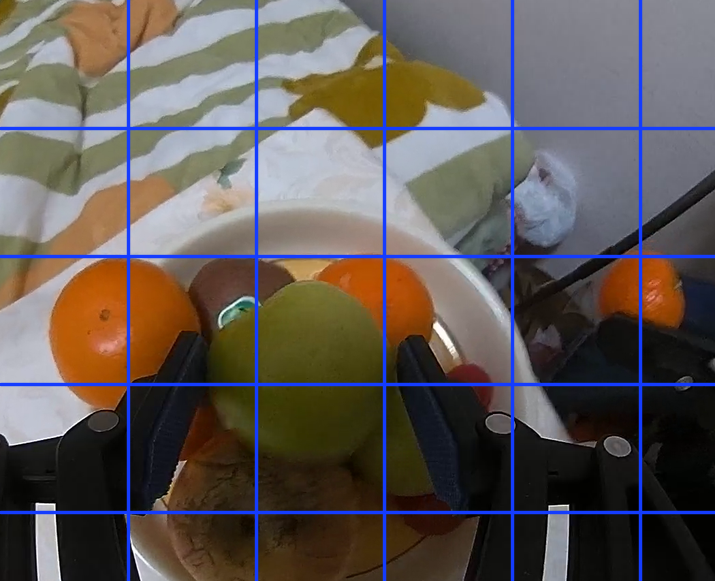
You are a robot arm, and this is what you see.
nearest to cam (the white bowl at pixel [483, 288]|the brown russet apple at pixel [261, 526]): The brown russet apple
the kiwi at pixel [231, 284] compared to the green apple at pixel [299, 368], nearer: The green apple
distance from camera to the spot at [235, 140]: 41 centimetres
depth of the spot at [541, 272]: 79 centimetres
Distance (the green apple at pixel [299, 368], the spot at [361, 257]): 9 centimetres
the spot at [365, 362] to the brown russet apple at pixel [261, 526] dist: 6 centimetres
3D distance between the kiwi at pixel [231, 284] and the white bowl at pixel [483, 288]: 12 centimetres
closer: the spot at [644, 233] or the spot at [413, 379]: The spot at [413, 379]
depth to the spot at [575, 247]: 70 centimetres
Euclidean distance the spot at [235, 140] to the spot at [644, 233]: 48 centimetres
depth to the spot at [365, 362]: 11 centimetres
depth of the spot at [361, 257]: 18 centimetres
